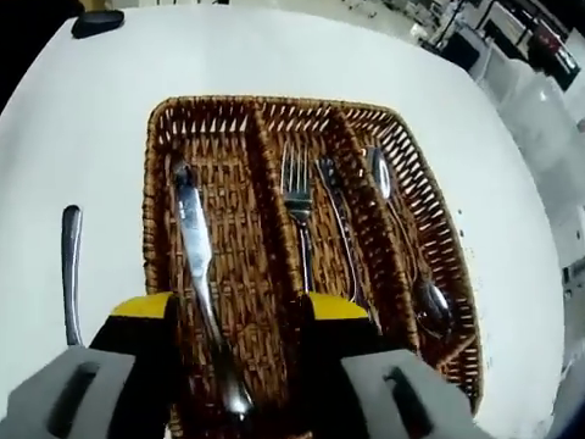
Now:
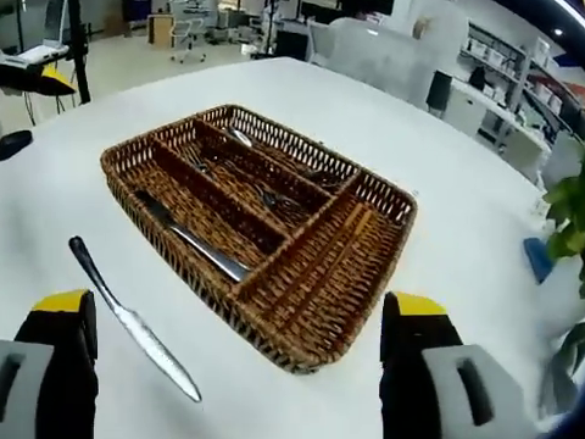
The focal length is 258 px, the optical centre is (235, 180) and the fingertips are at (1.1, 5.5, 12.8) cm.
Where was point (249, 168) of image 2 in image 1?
[364, 240]
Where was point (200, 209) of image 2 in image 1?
[257, 273]
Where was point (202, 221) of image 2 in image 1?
[246, 299]
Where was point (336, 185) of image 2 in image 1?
[440, 342]
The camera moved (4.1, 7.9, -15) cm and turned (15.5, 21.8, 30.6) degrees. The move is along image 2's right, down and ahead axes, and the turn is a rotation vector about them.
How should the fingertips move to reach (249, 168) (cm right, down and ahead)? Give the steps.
Same point in image 1: (364, 240)
Lens distortion: large, but it mostly cancels out here
Without the rotation = (364, 240) rotated by (-15.5, -21.8, -30.6) degrees = (293, 257)
Shift in y = 257 - 168 = 89 px
Pixels from centre = 257 - 180 = 77 px
Depth = (focal length · move down - pixels from centre · move ahead) / shift = (258 · 7.9 - 77 · (-15)) / 89 = (2038.2 - (-1155)) / 89 = 3193.2 / 89 = 35.9 cm
Right of the camera = (x - centre x) · depth / focal length = (249 - 235) · 35.9 / 258 = 1.9 cm
Down from the camera = (y - centre y) · depth / focal length = (168 - 180) · 35.9 / 258 = -1.7 cm
From the fingertips = (right, down, depth) - fingertips = (1.9, -1.7, 35.9) - (1.1, 5.5, 12.8) = (0.8, -7.2, 23.1) cm
If I closed now, would that point be between the fingertips? no
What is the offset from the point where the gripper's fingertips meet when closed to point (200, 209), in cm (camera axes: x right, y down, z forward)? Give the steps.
Same point in image 1: (257, 273)
Lens distortion: small
Without the rotation = (257, 273) rotated by (-15.5, -21.8, -30.6) degrees = (230, 359)
Shift in y = 359 - 209 = 150 px
Pixels from centre = 359 - 180 = 179 px
Depth = (focal length · move down - pixels from centre · move ahead) / shift = (258 · 7.9 - 179 · (-15)) / 150 = (2038.2 - (-2685)) / 150 = 4723.2 / 150 = 31.5 cm
Right of the camera = (x - centre x) · depth / focal length = (200 - 235) · 31.5 / 258 = -4.3 cm
Down from the camera = (y - centre y) · depth / focal length = (209 - 180) · 31.5 / 258 = 3.5 cm
From the fingertips = (right, down, depth) - fingertips = (-4.3, 3.5, 31.5) - (1.1, 5.5, 12.8) = (-5.4, -2.0, 18.7) cm
If I closed now, would that point be between the fingertips? no
